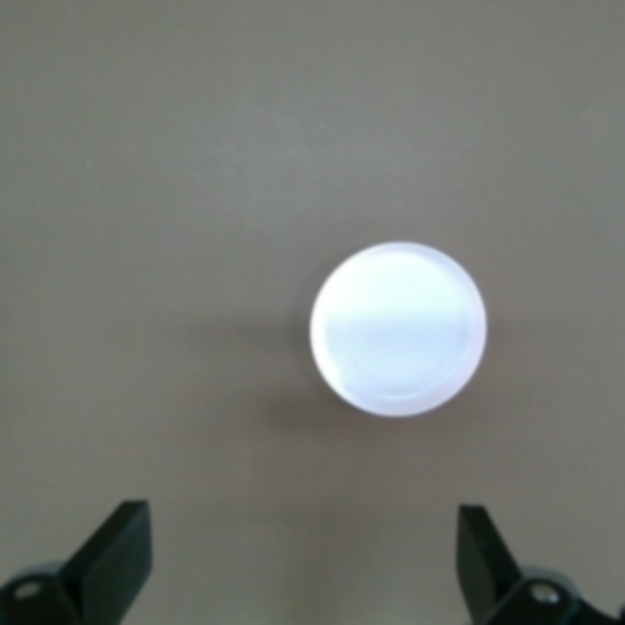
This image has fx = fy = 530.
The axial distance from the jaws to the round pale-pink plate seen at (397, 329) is 40.2 cm.
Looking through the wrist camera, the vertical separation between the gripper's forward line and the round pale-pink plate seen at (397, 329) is 1.0 cm up.
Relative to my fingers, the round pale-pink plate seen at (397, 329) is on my right.
